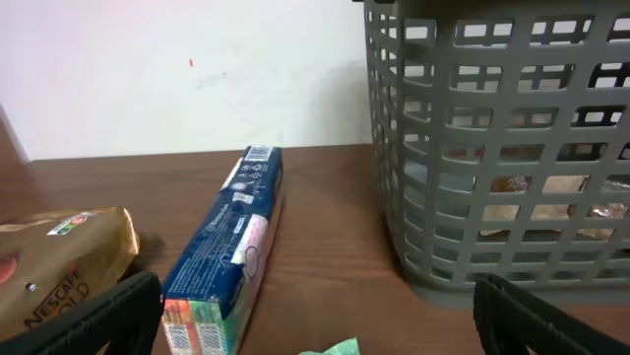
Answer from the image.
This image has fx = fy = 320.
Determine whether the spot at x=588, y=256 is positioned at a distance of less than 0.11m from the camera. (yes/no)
No
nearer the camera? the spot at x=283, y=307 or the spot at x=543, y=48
The spot at x=543, y=48
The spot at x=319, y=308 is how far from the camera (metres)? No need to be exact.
About 0.30m
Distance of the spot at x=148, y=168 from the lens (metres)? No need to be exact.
About 0.58m
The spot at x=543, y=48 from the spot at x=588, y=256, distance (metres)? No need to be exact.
About 0.19m
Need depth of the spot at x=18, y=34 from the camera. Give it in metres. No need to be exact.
About 0.54m
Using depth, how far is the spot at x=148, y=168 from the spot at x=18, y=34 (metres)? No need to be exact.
About 0.30m
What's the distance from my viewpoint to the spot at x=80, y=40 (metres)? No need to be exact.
About 0.54m
